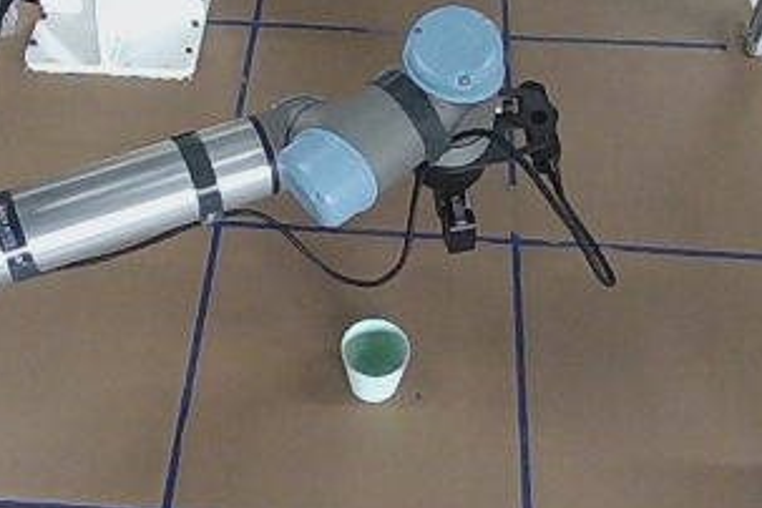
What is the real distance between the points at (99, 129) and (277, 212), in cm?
30.8
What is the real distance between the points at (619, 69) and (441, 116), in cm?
81.9
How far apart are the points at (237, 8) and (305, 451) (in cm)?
77.8
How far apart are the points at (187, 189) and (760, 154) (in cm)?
90.7
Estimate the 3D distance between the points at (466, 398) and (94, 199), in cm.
53.4
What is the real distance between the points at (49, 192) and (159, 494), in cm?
41.9
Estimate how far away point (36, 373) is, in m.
1.124
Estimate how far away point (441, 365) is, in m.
1.127
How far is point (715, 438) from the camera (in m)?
1.078
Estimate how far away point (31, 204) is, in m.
0.760
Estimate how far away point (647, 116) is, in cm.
137.1
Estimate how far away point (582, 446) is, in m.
1.070
